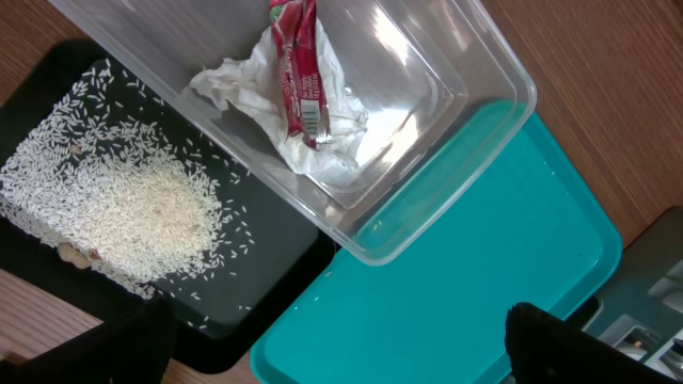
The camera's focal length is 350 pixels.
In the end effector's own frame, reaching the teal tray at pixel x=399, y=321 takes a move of 6.7 cm right, 24.6 cm down and 23.2 cm forward.
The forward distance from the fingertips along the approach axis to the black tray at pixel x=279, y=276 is 21.7 cm.
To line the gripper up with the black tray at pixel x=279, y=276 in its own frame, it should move 6.7 cm left and 16.6 cm down.
